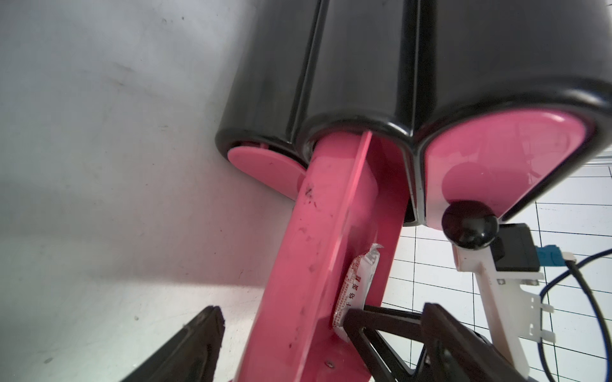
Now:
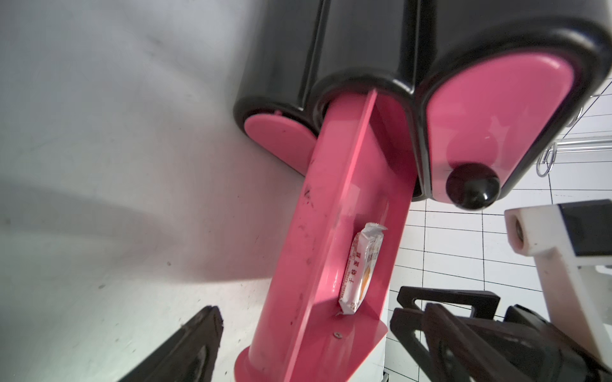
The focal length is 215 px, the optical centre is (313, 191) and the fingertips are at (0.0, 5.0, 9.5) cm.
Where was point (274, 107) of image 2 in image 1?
[260, 140]
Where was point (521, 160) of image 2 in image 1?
[521, 198]
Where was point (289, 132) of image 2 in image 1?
[277, 165]
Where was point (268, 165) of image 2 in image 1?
[254, 193]
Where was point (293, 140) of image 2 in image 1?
[281, 171]
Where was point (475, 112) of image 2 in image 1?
[476, 157]
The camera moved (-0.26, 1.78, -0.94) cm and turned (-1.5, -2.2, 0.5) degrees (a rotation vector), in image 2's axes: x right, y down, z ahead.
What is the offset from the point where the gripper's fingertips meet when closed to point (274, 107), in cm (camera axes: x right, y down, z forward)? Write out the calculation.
In image 1: (260, 140)
Lens distortion: small
Without the rotation = (260, 140) rotated by (1.5, 2.2, -0.5) degrees = (268, 135)
Disparity in y = 135 - 107 = 28 px
Pixels from centre = 135 - 191 = -56 px
Depth = (focal length * move down - pixels from centre * move ahead) / disparity = (215 * 1.78 - (-56) * (-0.94)) / 28 = (382.7 - 52.64) / 28 = 330.06 / 28 = 11.8 cm
Right of the camera ~ -2.1 cm
Down from the camera ~ -4.4 cm
Offset = (right, down, depth) - fingertips = (-2.1, -4.4, 11.8) - (0.0, 5.0, 9.5) = (-2.1, -9.4, 2.3) cm
Between the fingers? no
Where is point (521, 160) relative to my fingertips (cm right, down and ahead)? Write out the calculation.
In image 1: (521, 198)
Lens distortion: small
Without the rotation = (521, 198) rotated by (1.5, 2.2, -0.5) degrees = (538, 191)
Disparity in y = 191 - 160 = 31 px
Pixels from centre = 191 - 191 = 0 px
Depth = (focal length * move down - pixels from centre * move ahead) / disparity = (215 * 1.78 - 0 * (-0.94)) / 31 = (382.7 - 0) / 31 = 382.7 / 31 = 12.3 cm
Right of the camera = (x - centre x) * depth / focal length = (521 - 313) * 12.3 / 215 = 11.9 cm
Down from the camera = (y - centre y) * depth / focal length = (160 - 191) * 12.3 / 215 = -1.8 cm
Offset = (right, down, depth) - fingertips = (11.9, -1.8, 12.3) - (0.0, 5.0, 9.5) = (11.9, -6.8, 2.8) cm
Between the fingers? no
